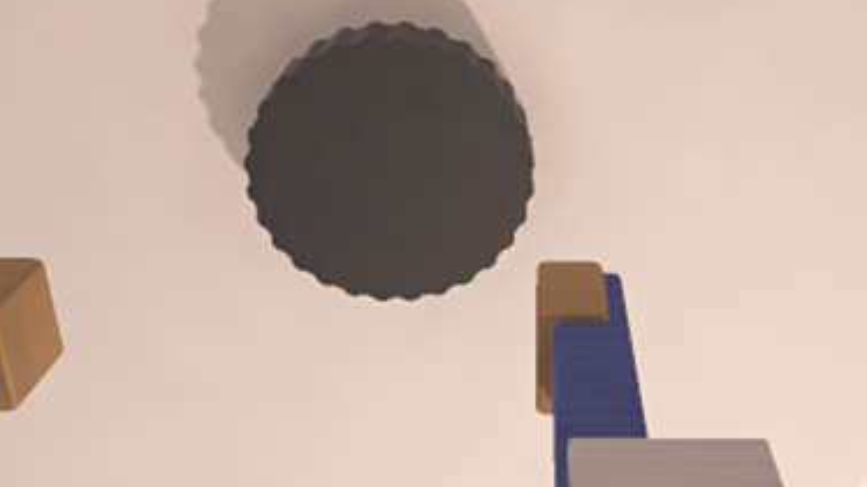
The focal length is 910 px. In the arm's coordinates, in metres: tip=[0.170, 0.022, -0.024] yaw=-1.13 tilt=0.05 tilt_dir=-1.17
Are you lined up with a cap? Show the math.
Cap: pixel (390, 163)
Going straight down, the gripper lands at: (328, 214)
Offset right in the image ≈ 0.013 m
Offset up in the image ≈ 0.011 m
Image right, in the arm's axes = (cos(yaw), sin(yaw)) = (cos(-1.13), sin(-1.13)) = (0.427, -0.904)
Image up, in the arm's axes = (-sin(yaw), cos(yaw)) = (0.904, 0.427)
Move = offset right × image right + offset up × image up = 0.013 × (0.427, -0.904) + 0.011 × (0.904, 0.427) = (0.015, -0.007) m
Target = tip + move = (0.170, 0.022) + (0.015, -0.007) = (0.185, 0.015) m
Distance to move = √(0.015² + (-0.007)²) = 0.017 m
Lined up (within 0.02 m)? 0.017 < 0.02, so yes
